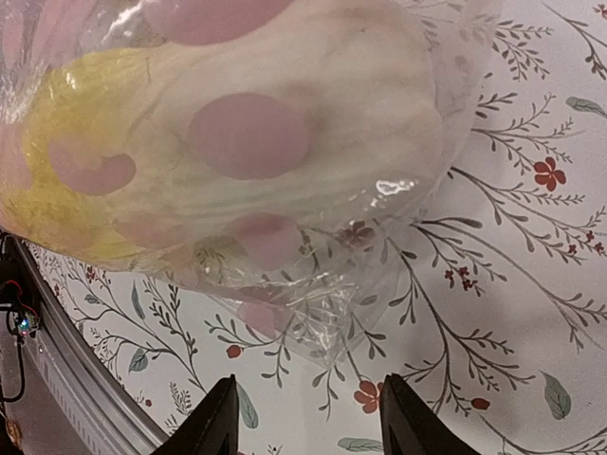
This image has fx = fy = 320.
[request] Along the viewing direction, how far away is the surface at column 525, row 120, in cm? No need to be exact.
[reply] 11 cm
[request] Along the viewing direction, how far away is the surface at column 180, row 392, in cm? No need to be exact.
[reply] 18 cm
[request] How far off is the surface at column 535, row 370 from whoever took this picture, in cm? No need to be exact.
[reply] 10 cm
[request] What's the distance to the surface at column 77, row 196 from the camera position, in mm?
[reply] 87 mm
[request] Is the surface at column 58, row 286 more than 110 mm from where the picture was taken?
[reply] Yes
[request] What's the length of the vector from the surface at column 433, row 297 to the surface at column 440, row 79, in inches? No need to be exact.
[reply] 4 in
